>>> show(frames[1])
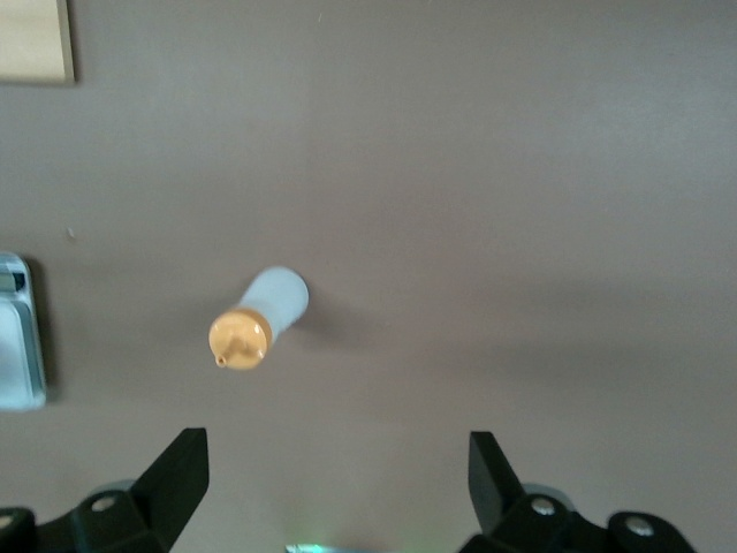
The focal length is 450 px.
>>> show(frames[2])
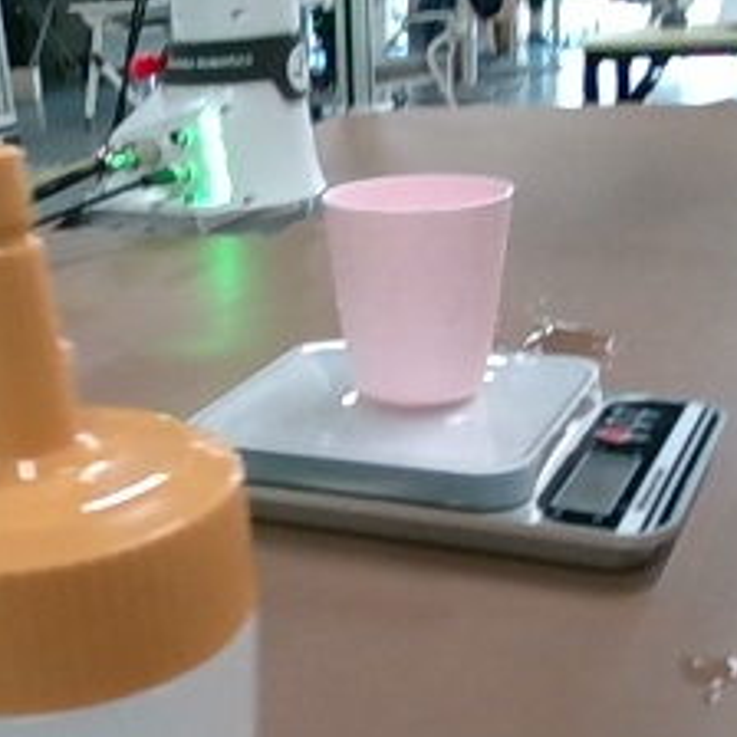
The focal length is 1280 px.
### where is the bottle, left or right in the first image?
Left

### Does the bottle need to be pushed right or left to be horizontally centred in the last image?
Right

